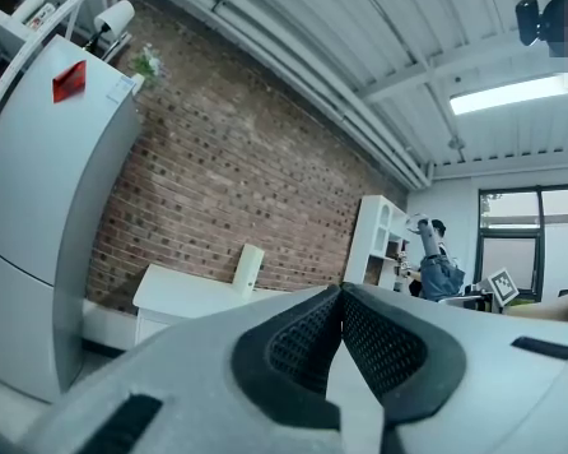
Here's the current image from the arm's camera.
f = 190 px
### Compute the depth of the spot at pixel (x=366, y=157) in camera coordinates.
Approximately 217.5 centimeters.

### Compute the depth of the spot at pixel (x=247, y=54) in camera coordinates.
Approximately 131.9 centimeters.

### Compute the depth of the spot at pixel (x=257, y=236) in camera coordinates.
Approximately 158.3 centimeters.

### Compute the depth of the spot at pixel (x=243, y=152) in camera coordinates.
Approximately 145.1 centimeters.

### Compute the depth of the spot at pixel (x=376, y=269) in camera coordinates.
Approximately 226.5 centimeters.

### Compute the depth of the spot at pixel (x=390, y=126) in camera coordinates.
Approximately 199.7 centimeters.

